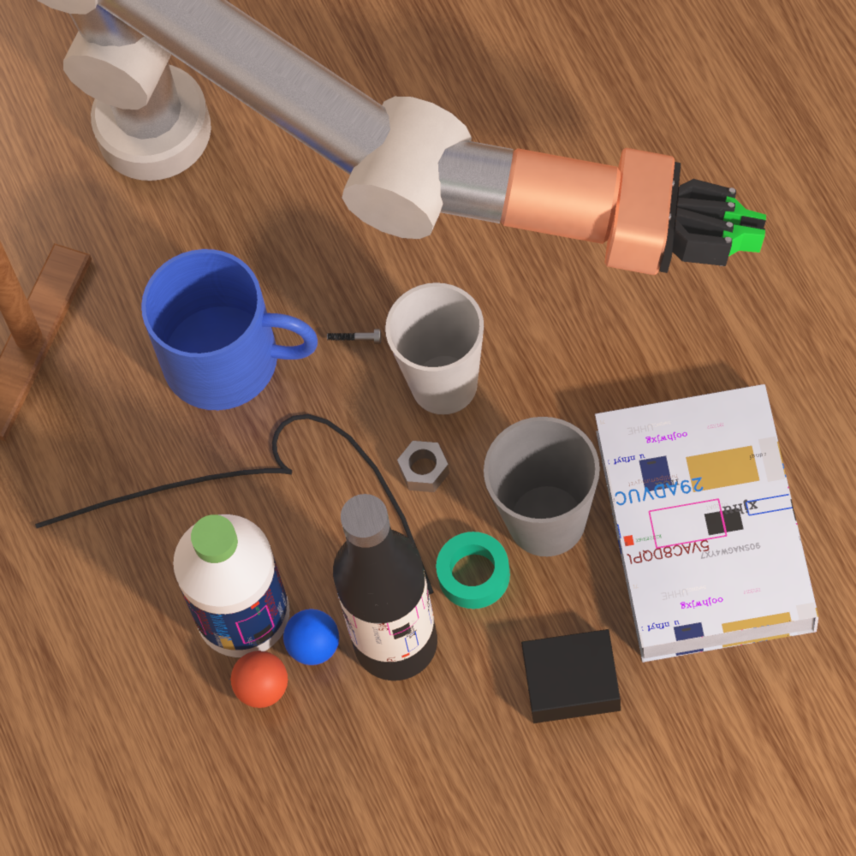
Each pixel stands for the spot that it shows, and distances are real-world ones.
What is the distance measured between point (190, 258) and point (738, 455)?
16.51 inches

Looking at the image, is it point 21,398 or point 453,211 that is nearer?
point 453,211

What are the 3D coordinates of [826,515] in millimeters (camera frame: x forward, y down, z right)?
(2044, 63, 285)

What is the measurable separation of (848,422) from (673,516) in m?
0.157

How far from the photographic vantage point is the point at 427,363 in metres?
2.113

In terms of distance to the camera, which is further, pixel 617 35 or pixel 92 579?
pixel 617 35

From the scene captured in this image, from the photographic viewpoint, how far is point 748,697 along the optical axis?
6.536 feet

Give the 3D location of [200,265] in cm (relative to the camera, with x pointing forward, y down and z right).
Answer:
(208.5, -11.8, -16.6)

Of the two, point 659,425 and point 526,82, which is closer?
point 659,425

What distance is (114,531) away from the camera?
81.94 inches

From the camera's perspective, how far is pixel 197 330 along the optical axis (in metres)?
2.139

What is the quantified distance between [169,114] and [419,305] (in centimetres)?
26.5

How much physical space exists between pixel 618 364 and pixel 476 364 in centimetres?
12.2

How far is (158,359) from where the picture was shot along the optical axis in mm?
2084

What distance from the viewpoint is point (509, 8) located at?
2240 mm

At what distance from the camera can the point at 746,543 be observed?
6.584 feet

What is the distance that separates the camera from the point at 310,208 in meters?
2.180
